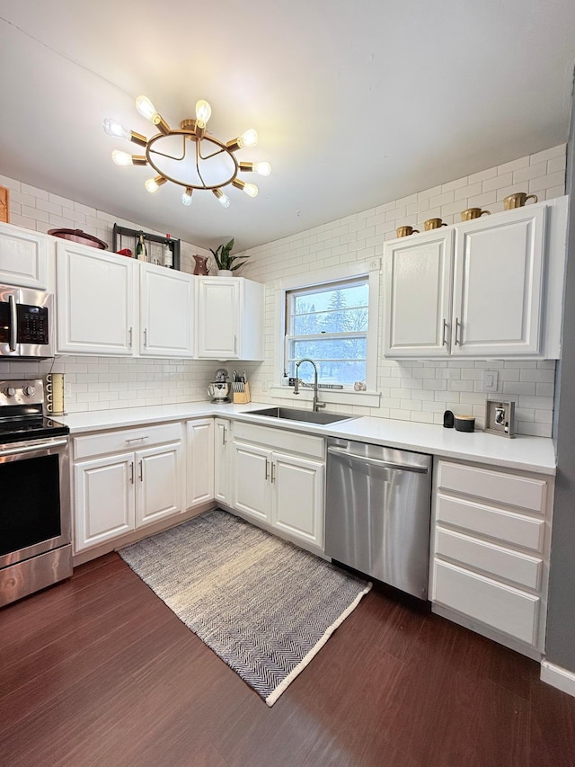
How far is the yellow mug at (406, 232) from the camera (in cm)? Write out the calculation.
Opposite edges: (395, 236), (418, 230)
True span ≈ 16.2 cm
Apparent span = √((418 - 395)² + (236 - 230)²) = 24 px
Focal length ≈ 320 px
Depth = focal length · true span / apparent span = 320 · 16.2 / 24 = 216.0 cm
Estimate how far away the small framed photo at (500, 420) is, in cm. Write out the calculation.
Opposite edges: (500, 401), (500, 435)
True span ≈ 21.4 cm
Apparent span = 435 - 401 = 34 px
Depth = focal length · true span / apparent span = 320 · 21.4 / 34 = 201.4 cm
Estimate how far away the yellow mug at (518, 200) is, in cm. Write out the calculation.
Opposite edges: (503, 205), (537, 196)
True span ≈ 18.9 cm
Apparent span = √((537 - 503)² + (205 - 196)²) = 35 px
Depth = focal length · true span / apparent span = 320 · 18.9 / 35 = 172.8 cm
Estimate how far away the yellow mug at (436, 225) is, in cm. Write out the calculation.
Opposite edges: (423, 228), (446, 223)
True span ≈ 15.0 cm
Apparent span = √((446 - 423)² + (228 - 223)²) = 24 px
Depth = focal length · true span / apparent span = 320 · 15.0 / 24 = 200.0 cm
